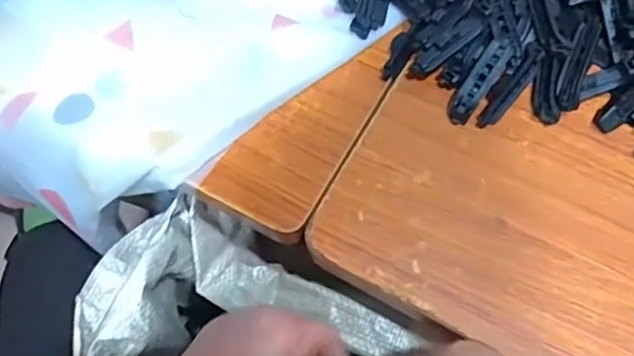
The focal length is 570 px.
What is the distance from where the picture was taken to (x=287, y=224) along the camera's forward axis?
0.424 m

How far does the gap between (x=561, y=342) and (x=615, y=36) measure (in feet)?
0.791

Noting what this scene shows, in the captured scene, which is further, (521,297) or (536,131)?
(536,131)

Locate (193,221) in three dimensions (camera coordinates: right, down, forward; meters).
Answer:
(-0.107, 0.038, 0.507)

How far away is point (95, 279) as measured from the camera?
47.7 centimetres

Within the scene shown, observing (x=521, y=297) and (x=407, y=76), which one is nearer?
(x=521, y=297)

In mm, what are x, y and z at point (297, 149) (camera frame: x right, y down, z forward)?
(-15, -22, 443)

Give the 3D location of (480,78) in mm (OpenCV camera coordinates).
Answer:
(127, -77, 432)

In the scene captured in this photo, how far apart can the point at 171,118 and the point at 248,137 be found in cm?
6.0

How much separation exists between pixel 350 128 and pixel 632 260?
0.222 meters

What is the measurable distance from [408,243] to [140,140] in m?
0.214

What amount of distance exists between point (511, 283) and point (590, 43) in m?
0.193

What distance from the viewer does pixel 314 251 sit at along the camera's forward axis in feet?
1.352

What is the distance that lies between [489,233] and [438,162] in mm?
65

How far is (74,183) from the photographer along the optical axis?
459 millimetres

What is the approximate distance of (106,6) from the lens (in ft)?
1.521

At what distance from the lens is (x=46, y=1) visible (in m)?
0.470

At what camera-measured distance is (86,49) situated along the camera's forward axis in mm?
463

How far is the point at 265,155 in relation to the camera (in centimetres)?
44.4

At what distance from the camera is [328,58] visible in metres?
0.464
